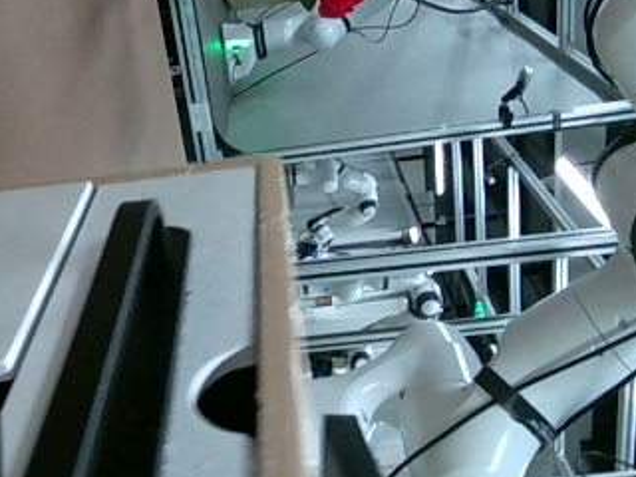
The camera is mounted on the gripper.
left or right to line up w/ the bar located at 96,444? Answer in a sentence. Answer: The side of the gripper that the bar located at 96,444 is on is the left.
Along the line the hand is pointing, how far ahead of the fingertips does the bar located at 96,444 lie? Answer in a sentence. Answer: For the fingertips to be even with the bar located at 96,444, the arm must advance 21 mm.
